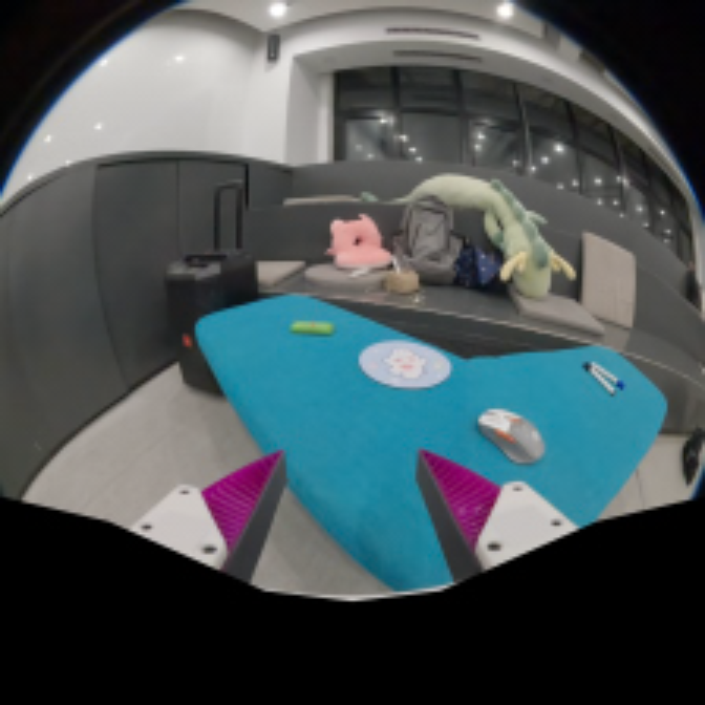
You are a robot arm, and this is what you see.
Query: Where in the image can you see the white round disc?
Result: <404, 366>
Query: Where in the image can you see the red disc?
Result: Not in frame
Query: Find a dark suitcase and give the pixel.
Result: <199, 310>
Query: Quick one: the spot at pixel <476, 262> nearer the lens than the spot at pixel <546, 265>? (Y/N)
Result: N
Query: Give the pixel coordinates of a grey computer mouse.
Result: <511, 432>
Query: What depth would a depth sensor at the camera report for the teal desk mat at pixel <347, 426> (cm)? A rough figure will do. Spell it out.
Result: Forty-two centimetres
